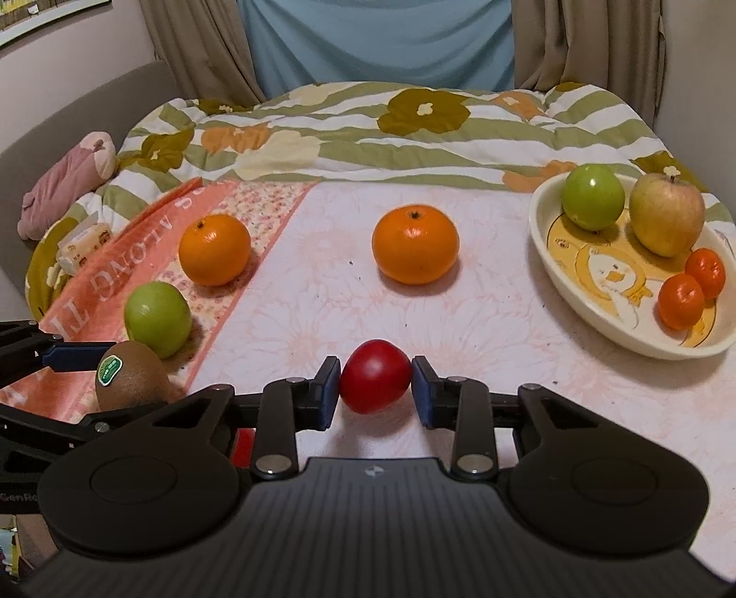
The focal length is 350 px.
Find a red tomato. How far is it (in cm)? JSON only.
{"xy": [376, 374], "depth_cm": 13.1}
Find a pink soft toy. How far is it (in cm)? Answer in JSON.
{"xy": [85, 179], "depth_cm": 69.2}
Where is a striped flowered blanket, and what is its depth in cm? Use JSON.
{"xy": [330, 131], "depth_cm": 87.2}
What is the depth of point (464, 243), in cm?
25.9
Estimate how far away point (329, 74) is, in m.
1.32
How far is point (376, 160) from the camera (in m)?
0.74
